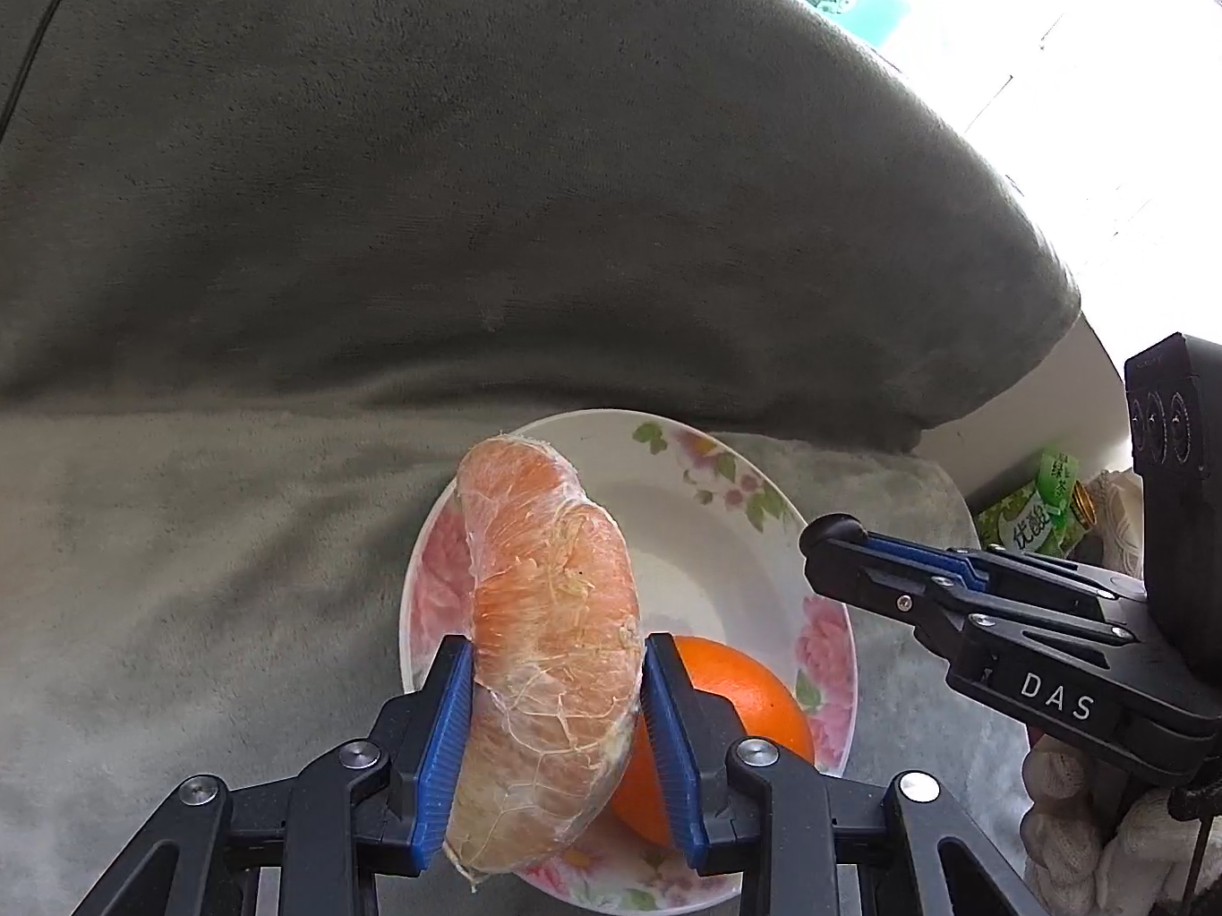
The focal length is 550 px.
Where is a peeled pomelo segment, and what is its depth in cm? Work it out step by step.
Position in the image: (556, 601)
Endpoints: (474, 658), (641, 663)
Apparent size = sqrt((641 - 474)^2 + (663 - 658)^2) = 167 px
Physical size: about 3.4 cm
Distance = focal length * physical size / apparent size = 550 * 3.4 / 167 = 11.2 cm
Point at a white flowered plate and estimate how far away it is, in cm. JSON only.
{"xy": [710, 532], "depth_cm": 21.9}
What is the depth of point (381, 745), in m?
0.078
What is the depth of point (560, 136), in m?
0.142
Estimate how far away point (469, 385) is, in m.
0.231
